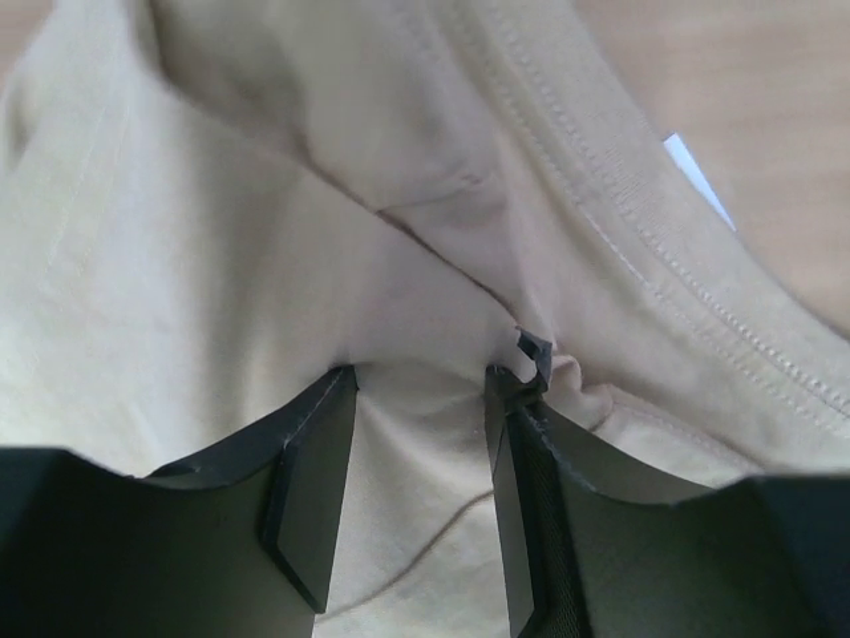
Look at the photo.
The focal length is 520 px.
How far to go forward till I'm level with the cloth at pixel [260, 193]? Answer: 28 mm
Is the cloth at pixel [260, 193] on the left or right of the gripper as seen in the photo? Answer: Left
